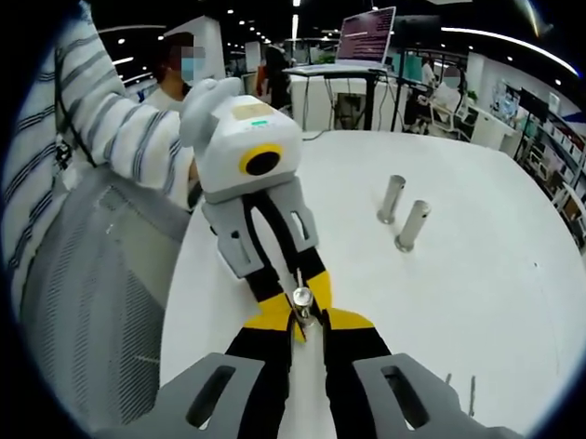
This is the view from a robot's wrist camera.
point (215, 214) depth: 13.8cm.
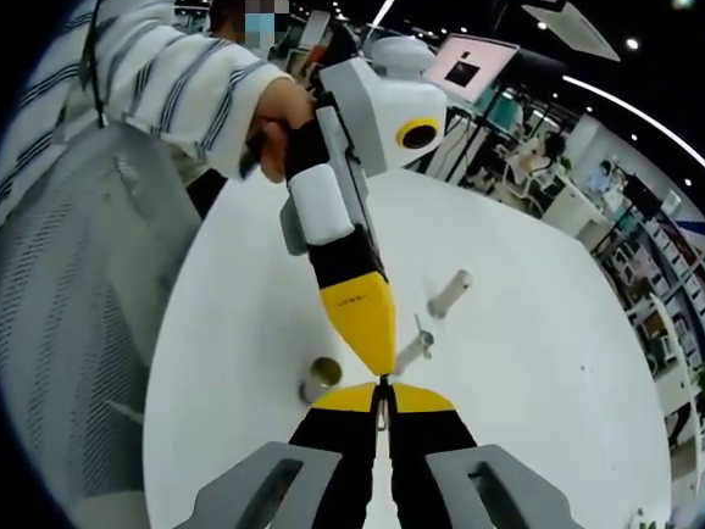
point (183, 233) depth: 25.5cm.
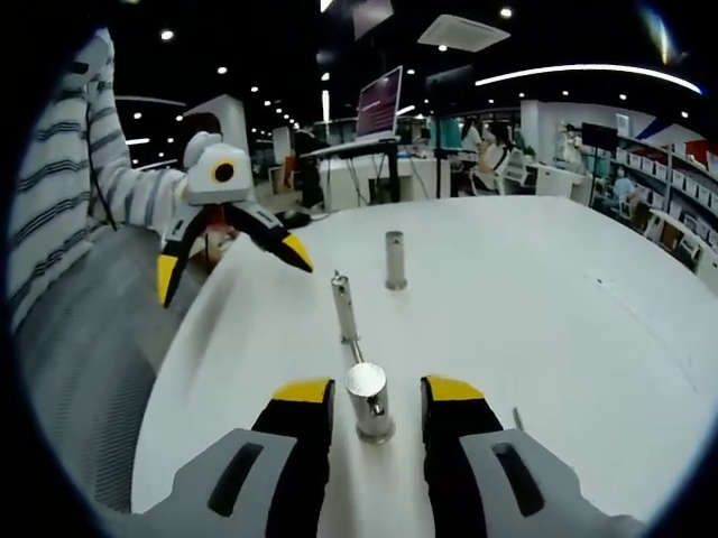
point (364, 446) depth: 12.1cm.
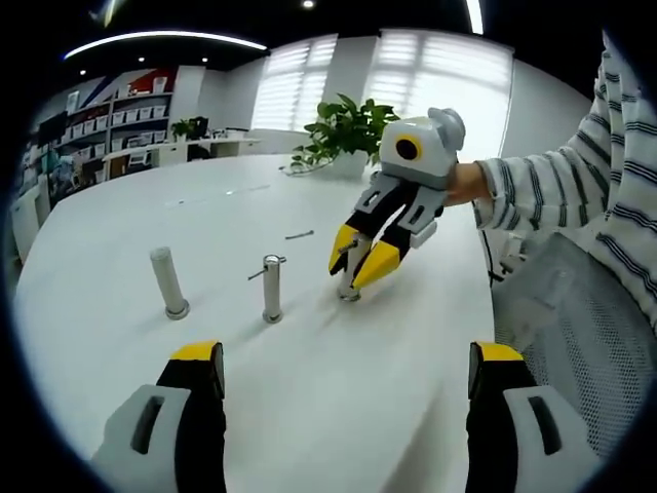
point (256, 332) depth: 16.6cm.
